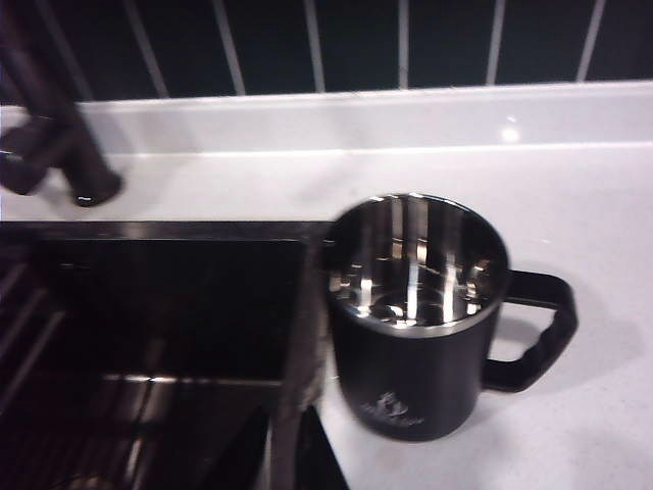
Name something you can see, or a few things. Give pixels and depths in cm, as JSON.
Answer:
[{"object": "white speckled counter", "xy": [571, 204], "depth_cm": 38.3}]

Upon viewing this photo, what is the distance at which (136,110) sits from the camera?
0.458 meters

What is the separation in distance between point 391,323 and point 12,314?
1.176 feet

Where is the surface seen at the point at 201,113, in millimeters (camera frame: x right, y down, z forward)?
(-127, -126, 452)

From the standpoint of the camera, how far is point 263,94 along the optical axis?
451 millimetres

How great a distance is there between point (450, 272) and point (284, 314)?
0.704ft

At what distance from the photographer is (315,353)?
0.976ft

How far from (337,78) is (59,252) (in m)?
0.287

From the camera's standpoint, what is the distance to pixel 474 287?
0.721ft

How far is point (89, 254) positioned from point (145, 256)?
0.049 metres

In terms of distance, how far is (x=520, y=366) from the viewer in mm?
248

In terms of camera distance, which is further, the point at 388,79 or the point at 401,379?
the point at 388,79

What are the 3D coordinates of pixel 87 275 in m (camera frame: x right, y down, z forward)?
(-0.215, 0.028, 0.409)

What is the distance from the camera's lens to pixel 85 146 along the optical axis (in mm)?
410

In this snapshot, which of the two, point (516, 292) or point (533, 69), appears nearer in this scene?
point (516, 292)

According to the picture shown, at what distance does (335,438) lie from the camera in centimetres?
26.2

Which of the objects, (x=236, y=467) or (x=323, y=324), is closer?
(x=236, y=467)

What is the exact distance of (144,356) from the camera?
0.453 m
